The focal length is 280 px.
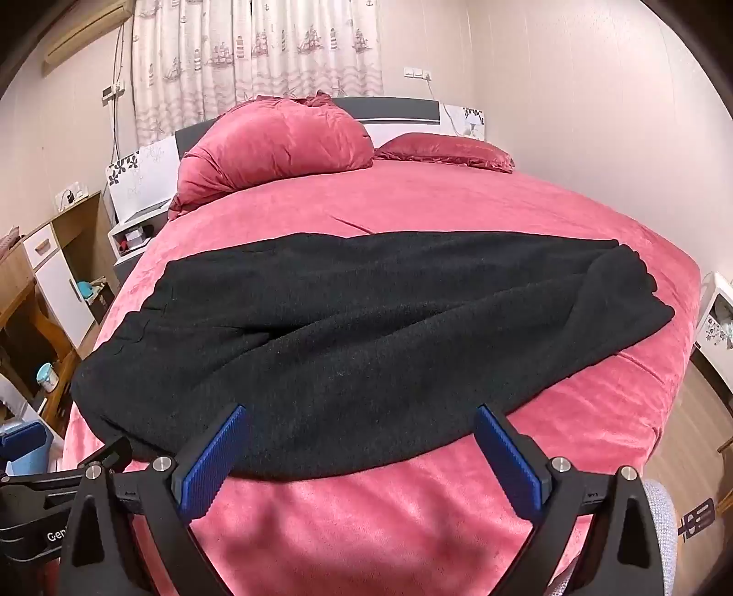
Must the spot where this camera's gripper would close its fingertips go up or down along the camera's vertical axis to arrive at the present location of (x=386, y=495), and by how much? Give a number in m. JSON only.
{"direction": "down", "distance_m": 0.087}

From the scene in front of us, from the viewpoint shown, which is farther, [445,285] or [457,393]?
[445,285]

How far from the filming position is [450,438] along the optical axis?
20.0 centimetres

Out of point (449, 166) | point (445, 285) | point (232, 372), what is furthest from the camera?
point (449, 166)

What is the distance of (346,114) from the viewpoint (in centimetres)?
110.8

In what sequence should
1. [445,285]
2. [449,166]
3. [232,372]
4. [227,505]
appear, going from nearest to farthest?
[227,505], [232,372], [445,285], [449,166]

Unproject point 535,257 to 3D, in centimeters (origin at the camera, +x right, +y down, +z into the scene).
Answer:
(25.7, -9.0, 35.1)

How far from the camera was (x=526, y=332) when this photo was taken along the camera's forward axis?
0.817ft

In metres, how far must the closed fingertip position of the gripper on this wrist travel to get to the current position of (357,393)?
0.078

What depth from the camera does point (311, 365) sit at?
22.1 centimetres

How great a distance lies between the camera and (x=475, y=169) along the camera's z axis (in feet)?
3.442

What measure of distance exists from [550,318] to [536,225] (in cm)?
37.9

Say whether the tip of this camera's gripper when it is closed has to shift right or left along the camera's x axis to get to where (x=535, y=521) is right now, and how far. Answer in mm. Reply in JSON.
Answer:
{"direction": "right", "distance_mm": 48}

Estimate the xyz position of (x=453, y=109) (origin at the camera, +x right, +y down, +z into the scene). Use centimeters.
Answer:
(76.6, -170.7, 174.6)

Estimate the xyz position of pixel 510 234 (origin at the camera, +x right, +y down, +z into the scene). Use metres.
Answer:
(0.247, -0.138, 0.405)

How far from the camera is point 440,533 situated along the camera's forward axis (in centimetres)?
14.4

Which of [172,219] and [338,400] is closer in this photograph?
[338,400]

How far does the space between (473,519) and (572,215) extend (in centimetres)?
81.5

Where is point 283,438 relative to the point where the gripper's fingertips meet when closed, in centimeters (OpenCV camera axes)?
(-5.3, 4.4, 4.6)

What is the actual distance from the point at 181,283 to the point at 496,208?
0.680 meters

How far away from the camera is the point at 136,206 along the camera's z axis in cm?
131.3

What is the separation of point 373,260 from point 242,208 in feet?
1.807

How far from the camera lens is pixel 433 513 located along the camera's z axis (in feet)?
0.515

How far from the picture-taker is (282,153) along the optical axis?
0.915 m

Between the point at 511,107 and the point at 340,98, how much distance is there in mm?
1414

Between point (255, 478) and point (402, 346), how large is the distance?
15.7cm

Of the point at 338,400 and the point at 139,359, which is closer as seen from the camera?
the point at 338,400
